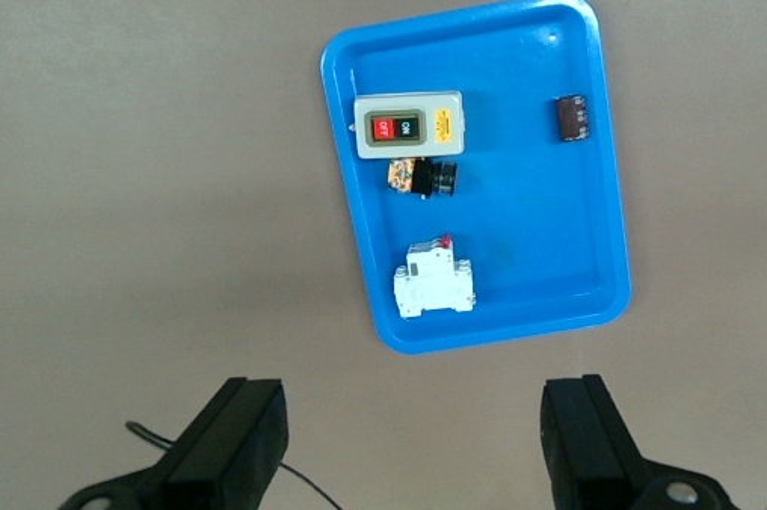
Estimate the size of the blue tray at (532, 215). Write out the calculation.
Physical span ~ 33.0 cm
Opposite edges: (453, 11), (507, 339)
Span in pixels = sqrt((507 - 453)**2 + (339 - 11)**2) = 332 px
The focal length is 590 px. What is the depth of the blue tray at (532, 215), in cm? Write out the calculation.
Depth = focal length * physical span / span in pixels = 590 * 33.0 / 332 = 58.6 cm
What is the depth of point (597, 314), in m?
0.596
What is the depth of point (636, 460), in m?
0.138
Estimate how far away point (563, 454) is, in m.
0.144
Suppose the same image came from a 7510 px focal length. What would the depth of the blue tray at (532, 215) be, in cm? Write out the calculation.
Depth = focal length * physical span / span in pixels = 7510 * 33.0 / 332 = 746.5 cm
